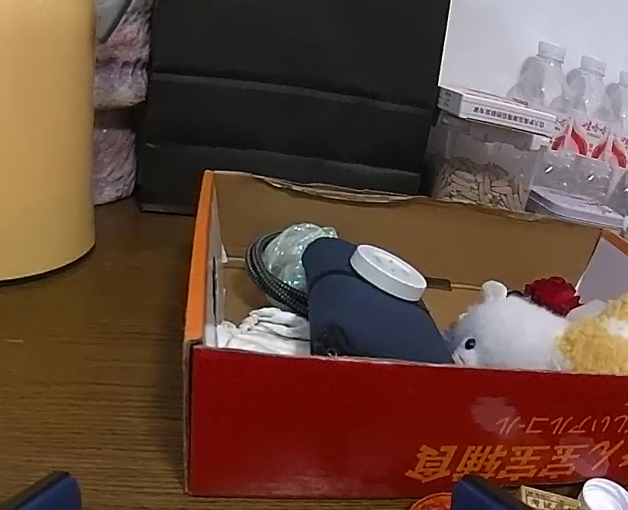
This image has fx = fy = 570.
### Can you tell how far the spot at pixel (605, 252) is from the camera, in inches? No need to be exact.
17

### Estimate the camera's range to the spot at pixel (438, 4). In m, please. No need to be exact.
0.47

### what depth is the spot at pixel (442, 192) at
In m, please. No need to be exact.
0.54

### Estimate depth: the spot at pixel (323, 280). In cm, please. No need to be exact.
27

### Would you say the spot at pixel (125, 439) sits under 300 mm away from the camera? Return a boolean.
true

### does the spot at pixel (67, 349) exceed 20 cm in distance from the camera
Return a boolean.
true

